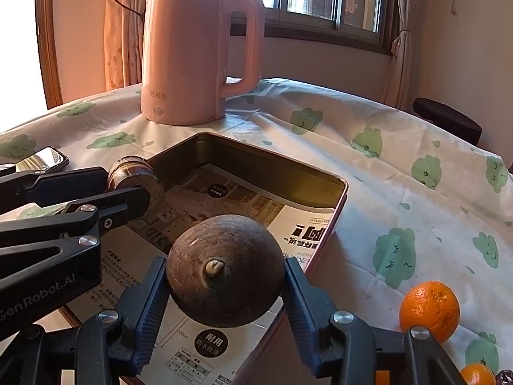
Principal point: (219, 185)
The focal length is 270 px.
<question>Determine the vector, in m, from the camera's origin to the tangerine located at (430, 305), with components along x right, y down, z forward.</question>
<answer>(0.127, 0.068, 0.120)</answer>
